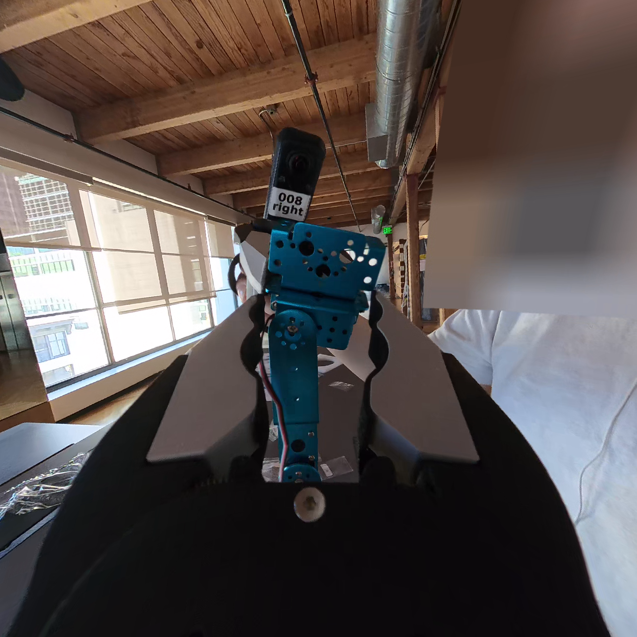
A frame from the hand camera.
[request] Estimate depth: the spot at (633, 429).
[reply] 7 inches or so.
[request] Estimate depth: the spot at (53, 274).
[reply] 123 inches or so.
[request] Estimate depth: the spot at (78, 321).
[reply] 133 inches or so.
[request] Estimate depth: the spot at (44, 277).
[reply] 119 inches or so.
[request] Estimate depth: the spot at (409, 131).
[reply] 145 inches or so.
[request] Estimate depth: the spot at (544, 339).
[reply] 10 inches or so.
